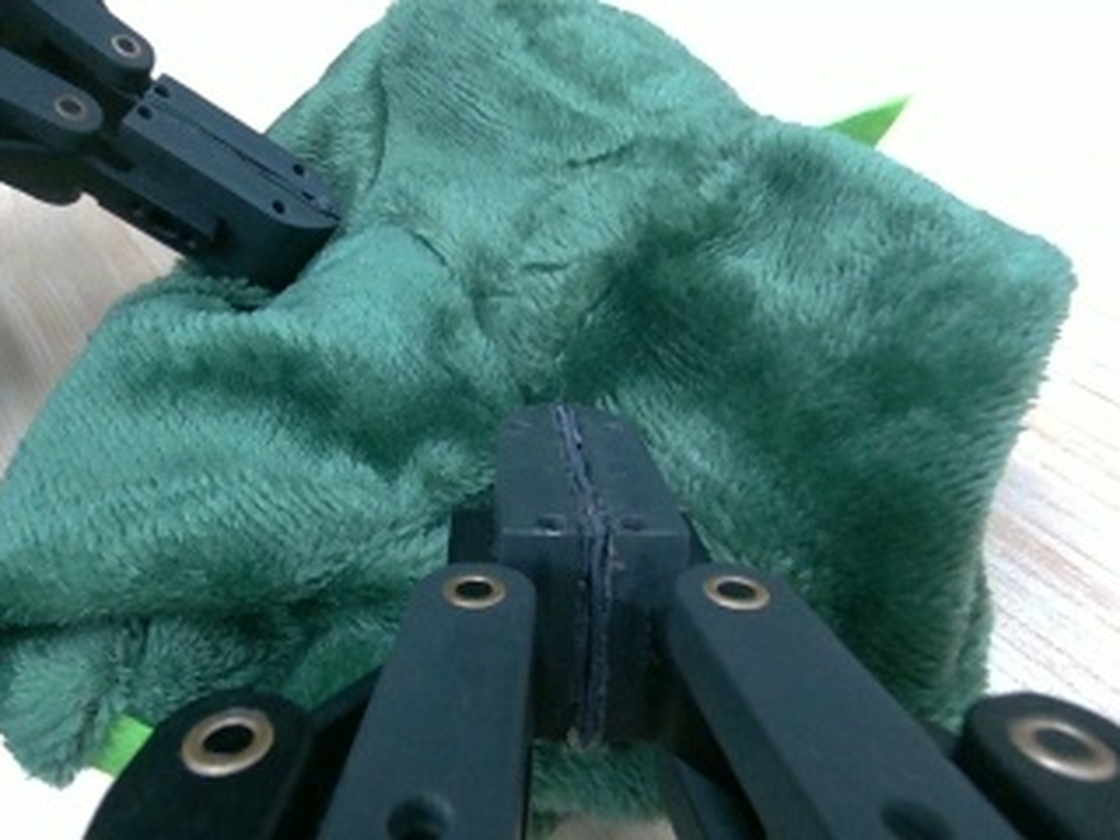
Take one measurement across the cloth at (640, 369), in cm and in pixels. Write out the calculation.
Physical size ≈ 13.3 cm
Opposite edges: (50, 404), (1053, 345)
Apparent size = sqrt((1053 - 50)^2 + (404 - 345)^2) = 1005 px
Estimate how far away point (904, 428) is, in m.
0.11
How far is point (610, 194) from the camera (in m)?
0.13
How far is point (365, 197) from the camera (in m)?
0.15
